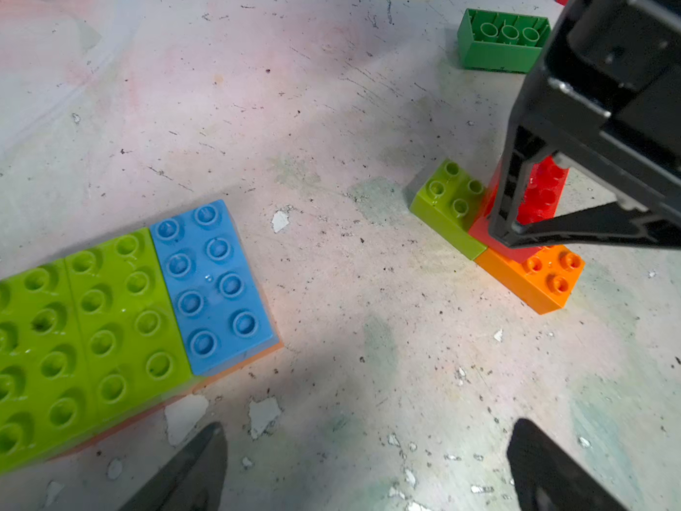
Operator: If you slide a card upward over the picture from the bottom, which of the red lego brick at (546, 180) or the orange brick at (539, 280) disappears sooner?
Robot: The orange brick.
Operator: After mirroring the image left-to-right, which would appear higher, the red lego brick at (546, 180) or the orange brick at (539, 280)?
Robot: The red lego brick.
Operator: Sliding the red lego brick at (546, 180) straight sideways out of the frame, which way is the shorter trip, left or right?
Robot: Right.
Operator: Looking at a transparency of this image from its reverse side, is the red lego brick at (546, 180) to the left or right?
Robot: Left.
